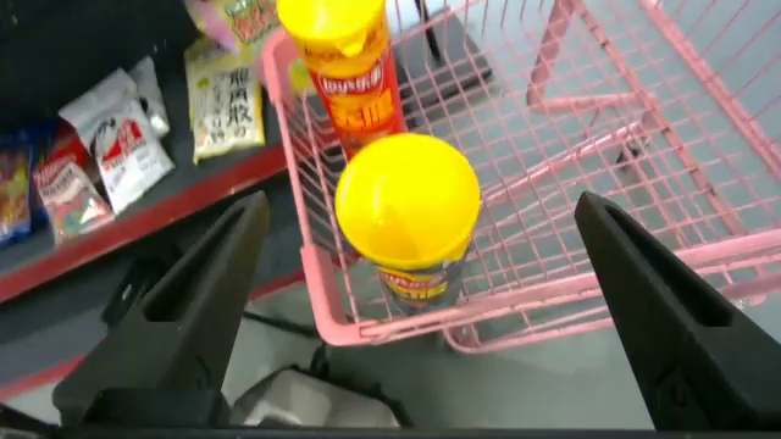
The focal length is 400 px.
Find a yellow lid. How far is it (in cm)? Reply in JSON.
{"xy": [408, 188], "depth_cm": 18.0}
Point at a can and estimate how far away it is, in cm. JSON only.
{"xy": [337, 28], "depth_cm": 24.0}
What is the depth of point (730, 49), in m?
1.017
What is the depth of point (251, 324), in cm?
113.6
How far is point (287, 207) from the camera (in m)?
1.061
